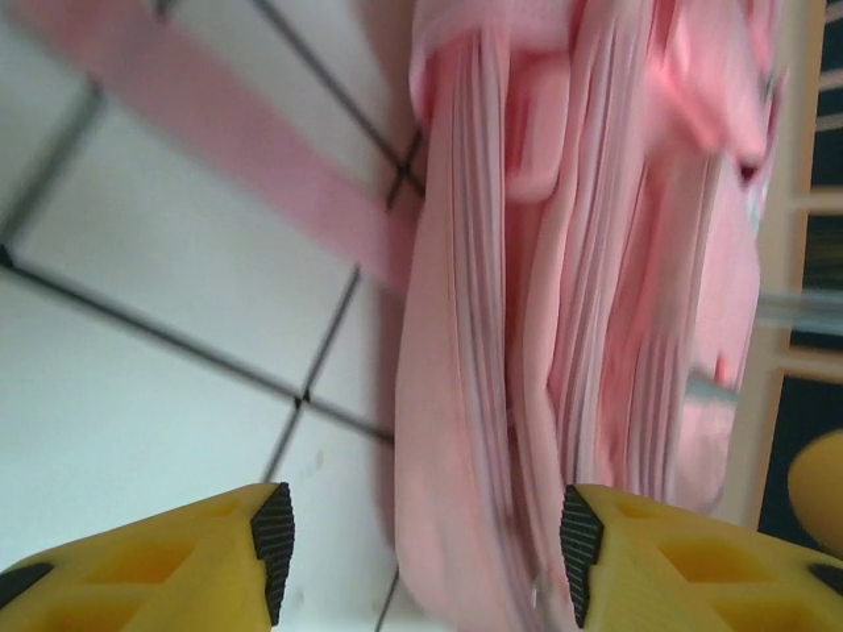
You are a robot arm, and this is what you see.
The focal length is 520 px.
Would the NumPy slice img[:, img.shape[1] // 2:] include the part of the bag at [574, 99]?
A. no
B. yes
B
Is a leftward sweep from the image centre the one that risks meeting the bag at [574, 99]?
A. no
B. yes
A
